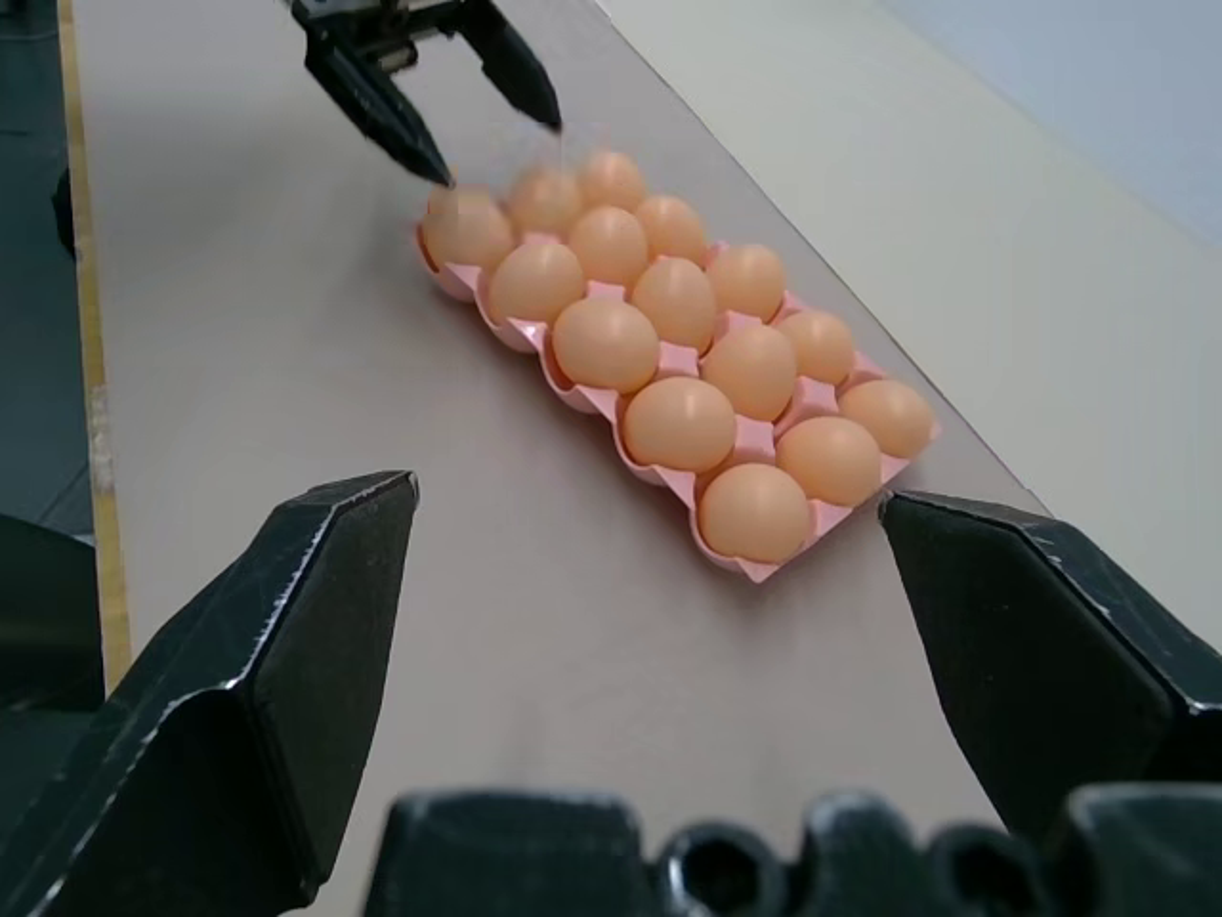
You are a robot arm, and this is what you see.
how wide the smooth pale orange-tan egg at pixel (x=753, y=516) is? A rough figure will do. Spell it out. Forty millimetres
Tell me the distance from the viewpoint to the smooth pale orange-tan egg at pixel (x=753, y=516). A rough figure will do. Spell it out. Two hundred sixty-five millimetres
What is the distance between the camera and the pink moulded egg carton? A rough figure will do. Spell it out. Three hundred thirty-four millimetres
